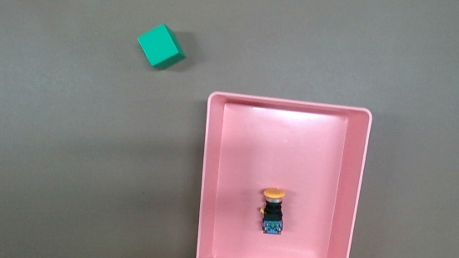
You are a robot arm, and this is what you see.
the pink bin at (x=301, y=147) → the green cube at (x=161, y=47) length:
28.5 centimetres.
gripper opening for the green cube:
5.5 centimetres.
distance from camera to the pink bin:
57.8 centimetres.
